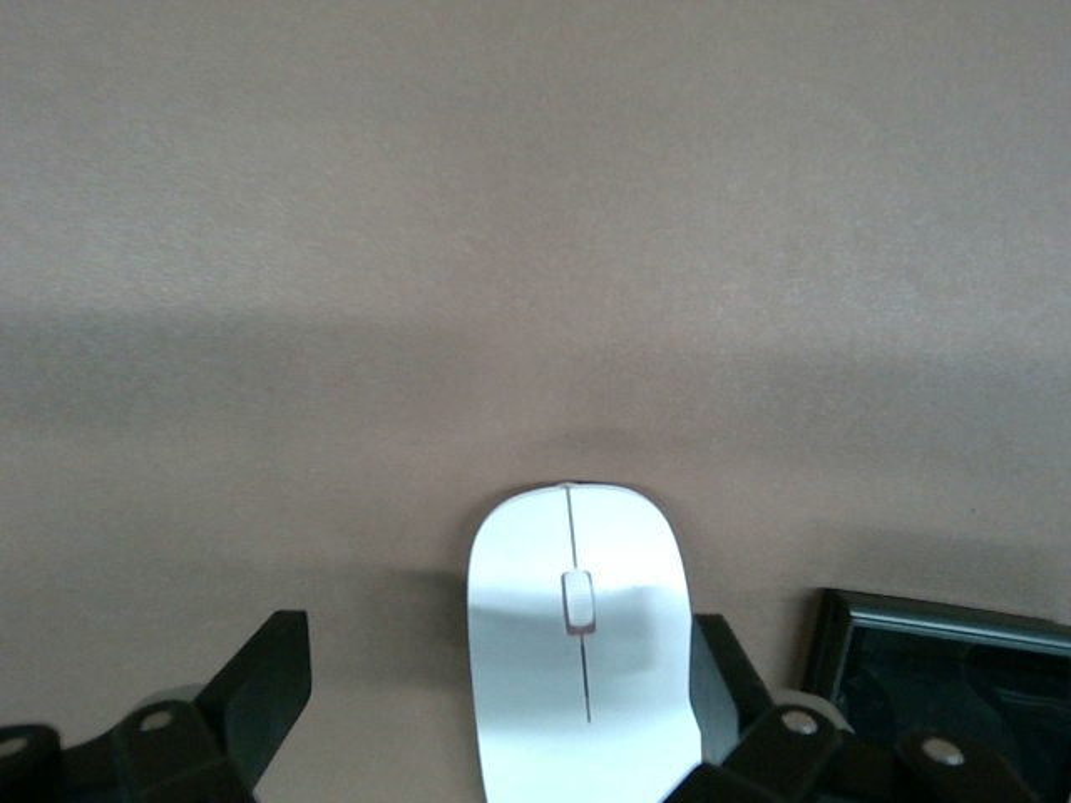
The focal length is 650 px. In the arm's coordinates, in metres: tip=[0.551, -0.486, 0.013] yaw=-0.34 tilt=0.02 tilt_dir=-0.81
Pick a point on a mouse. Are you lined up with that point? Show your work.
Mouse: pixel (578, 586)
Where the gripper would land: (500, 653)
Gap right in the image ≈ 0.020 m
Gap up in the image ≈ 0.018 m
Image right, in the arm's axes = (cos(yaw), sin(yaw)) = (cos(-0.34), sin(-0.34)) = (0.943, -0.333)
Image up, in the arm's axes = (-sin(yaw), cos(yaw)) = (0.333, 0.943)
Move = gap right × image right + gap up × image up = 0.020 × (0.943, -0.333) + 0.018 × (0.333, 0.943) = (0.025, 0.010) m
Goal = tip + move = (0.551, -0.486) + (0.025, 0.010) = (0.576, -0.476) m
Distance to move = √(0.025² + 0.010²) = 0.027 m
Lined up (within 0.02 m)? 0.027 ≥ 0.02, so no
